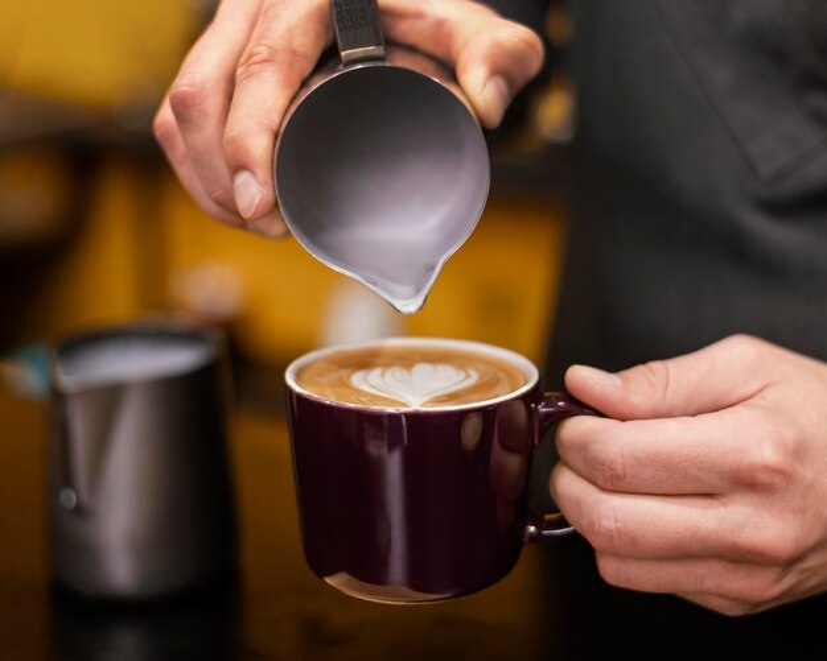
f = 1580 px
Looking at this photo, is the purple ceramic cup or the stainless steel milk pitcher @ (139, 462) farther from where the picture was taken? That would be the stainless steel milk pitcher.
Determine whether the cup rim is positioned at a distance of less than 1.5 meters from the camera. yes
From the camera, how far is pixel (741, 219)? About 0.698 meters.
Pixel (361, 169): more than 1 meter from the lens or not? no
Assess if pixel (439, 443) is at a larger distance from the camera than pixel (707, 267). no
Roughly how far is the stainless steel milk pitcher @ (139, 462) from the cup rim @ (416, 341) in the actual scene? Straight line: 0.119 meters.
